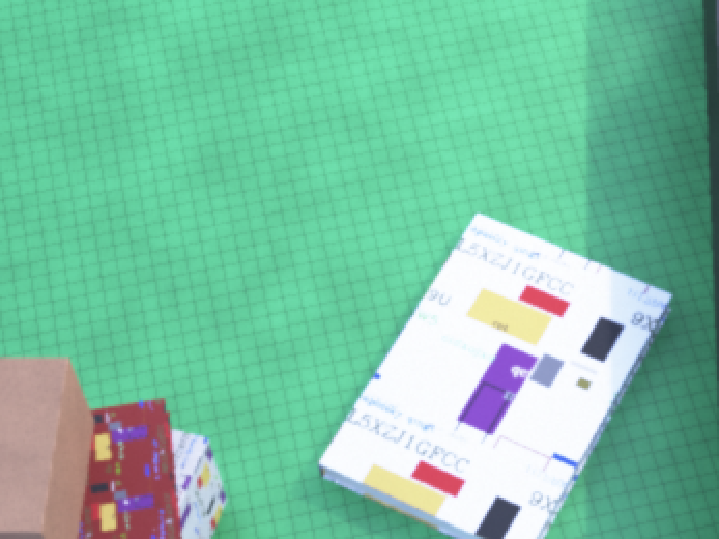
- How much deeper does the spot at pixel (13,229) sit in the image than the spot at pixel (170,492)? Answer in feet. Just the number.
= 0.9
- Distance between the spot at pixel (295,320) and the book seen at (498,390) please
Answer in feet. Just the number.
= 0.6
- Looking at this photo, what's the depth of the book seen at (498,390)? Answer in feet. Just the number.
= 4.7
